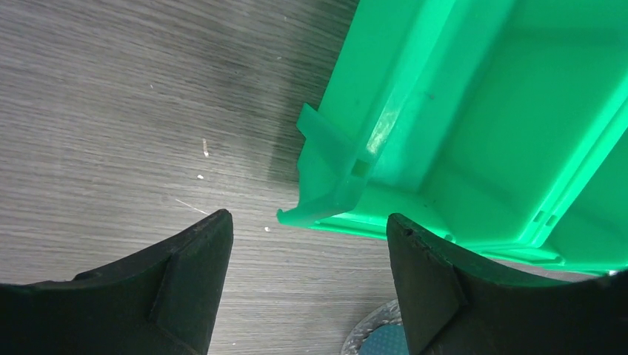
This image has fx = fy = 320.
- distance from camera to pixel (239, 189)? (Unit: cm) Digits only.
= 19.4
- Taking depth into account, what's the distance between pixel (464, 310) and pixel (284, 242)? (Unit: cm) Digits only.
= 15.9
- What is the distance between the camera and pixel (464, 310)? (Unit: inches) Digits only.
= 2.9
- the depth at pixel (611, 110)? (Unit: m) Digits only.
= 0.143
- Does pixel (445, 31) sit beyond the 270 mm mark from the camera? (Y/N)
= N
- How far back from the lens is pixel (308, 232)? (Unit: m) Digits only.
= 0.223
